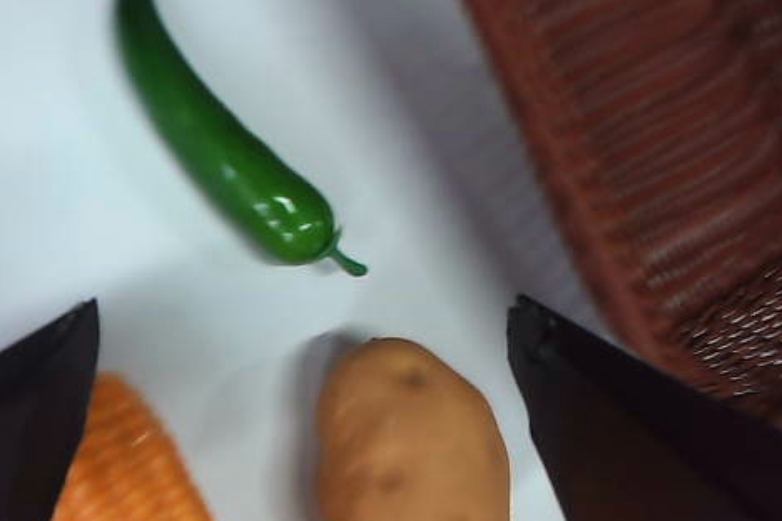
Query: Shifting the potato which way, right or left in the camera view, would widen the horizontal gap between it and the corn?
Result: right
Query: With the photo rotated by two full turns, is the corn to the right or left of the potato?
Result: left
